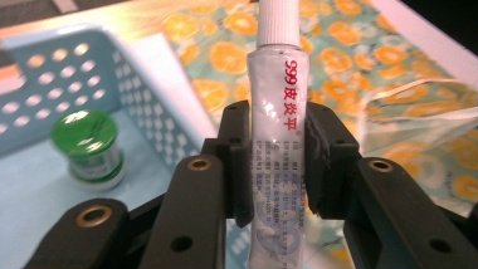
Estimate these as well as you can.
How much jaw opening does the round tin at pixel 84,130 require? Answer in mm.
34 mm

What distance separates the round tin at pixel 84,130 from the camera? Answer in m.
0.183 m

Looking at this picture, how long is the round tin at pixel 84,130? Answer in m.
0.061 m

